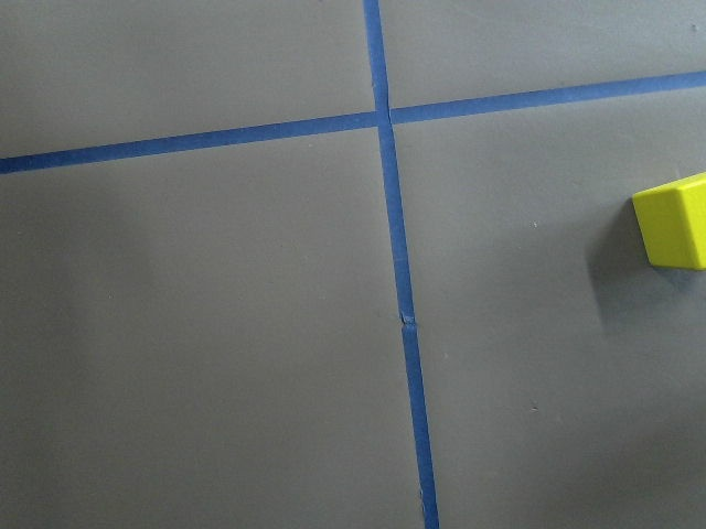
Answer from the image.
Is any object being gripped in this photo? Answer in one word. No
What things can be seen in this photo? Yellow block, blue lines, grey surface
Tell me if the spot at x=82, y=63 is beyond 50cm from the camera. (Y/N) N
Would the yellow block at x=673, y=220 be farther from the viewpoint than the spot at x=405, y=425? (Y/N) N
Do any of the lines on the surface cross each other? Yes, two of the lines cross near the top.
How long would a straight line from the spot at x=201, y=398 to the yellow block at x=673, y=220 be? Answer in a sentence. The segment joining the spot at x=201, y=398 and the yellow block at x=673, y=220 has a length of 31.0cm.
